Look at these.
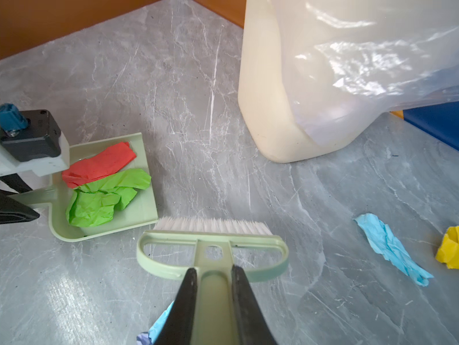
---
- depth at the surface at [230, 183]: 0.309 meters
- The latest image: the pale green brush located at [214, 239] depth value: 0.118 meters
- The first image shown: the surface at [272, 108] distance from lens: 0.247 meters
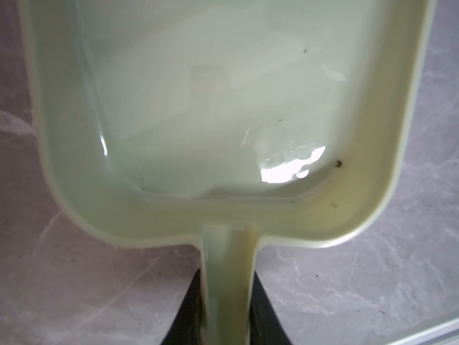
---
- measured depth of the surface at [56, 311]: 0.106 meters
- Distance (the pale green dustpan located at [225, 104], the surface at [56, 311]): 0.138 meters
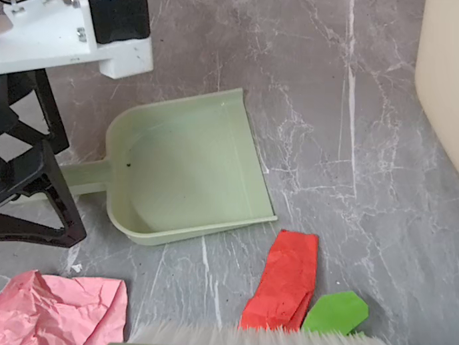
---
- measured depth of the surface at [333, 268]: 0.297 meters
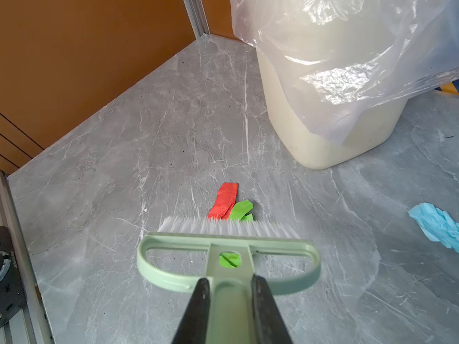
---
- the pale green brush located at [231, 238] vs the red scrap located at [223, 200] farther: The red scrap
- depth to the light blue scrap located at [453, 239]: 0.289 meters
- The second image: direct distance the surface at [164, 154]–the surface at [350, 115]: 0.081 meters
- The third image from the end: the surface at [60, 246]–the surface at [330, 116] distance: 0.139 meters
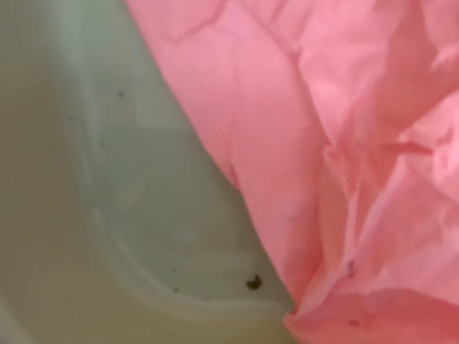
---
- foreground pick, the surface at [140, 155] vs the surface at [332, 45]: The surface at [332, 45]
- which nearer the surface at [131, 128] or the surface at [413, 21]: The surface at [413, 21]
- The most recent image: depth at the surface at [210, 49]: 0.083 meters
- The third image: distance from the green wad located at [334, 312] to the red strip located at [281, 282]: 0.037 meters
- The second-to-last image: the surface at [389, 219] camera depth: 0.327 meters
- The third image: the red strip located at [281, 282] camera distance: 0.282 meters
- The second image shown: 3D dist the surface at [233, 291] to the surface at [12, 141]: 0.106 meters
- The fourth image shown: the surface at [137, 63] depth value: 0.733 meters
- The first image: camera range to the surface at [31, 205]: 0.206 meters
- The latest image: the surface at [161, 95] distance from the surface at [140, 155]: 0.012 meters
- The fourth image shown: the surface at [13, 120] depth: 0.595 meters
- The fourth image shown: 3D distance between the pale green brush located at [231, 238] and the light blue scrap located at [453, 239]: 0.324 meters
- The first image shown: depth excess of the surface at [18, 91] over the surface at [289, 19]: 0.208 meters
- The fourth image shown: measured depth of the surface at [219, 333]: 0.069 meters
